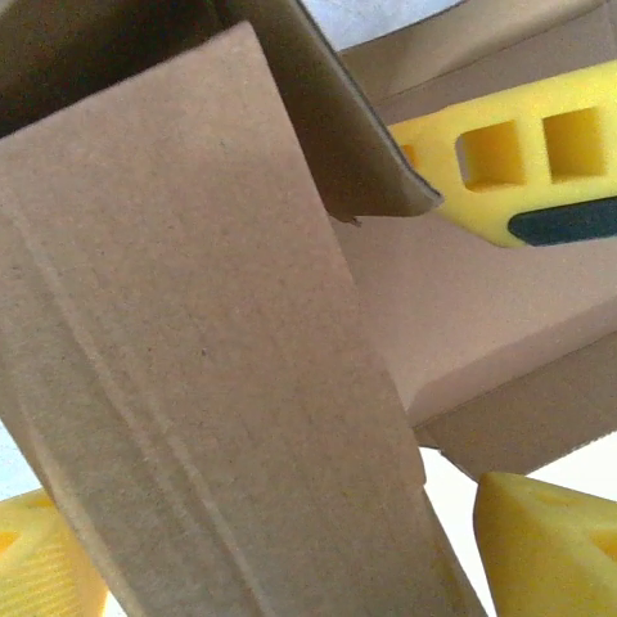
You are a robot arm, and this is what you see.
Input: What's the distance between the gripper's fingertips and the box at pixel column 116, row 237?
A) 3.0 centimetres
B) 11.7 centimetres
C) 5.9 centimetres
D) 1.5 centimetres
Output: C) 5.9 centimetres
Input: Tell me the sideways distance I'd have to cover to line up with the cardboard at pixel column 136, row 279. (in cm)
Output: left 2.0 centimetres
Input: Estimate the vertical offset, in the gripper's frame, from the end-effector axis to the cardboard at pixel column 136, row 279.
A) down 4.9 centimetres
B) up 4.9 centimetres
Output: B) up 4.9 centimetres
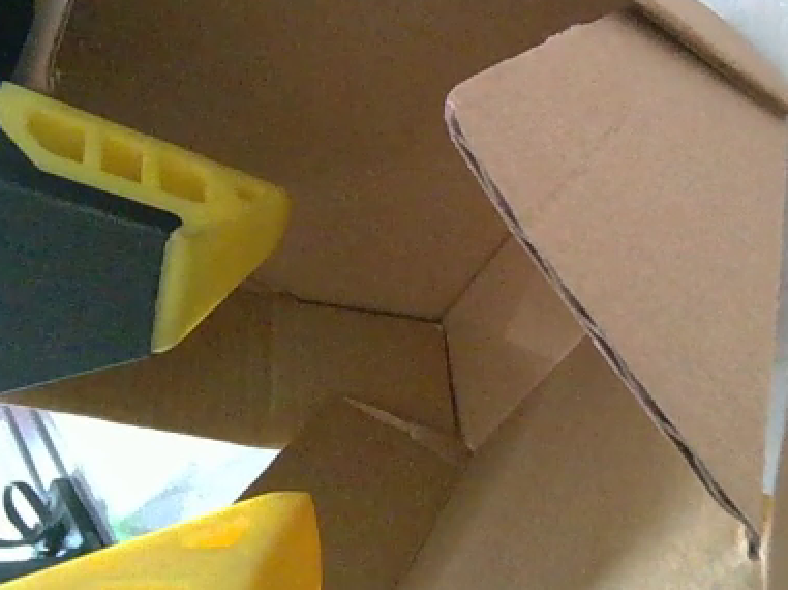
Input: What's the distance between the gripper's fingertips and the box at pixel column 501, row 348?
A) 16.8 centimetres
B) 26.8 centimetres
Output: A) 16.8 centimetres
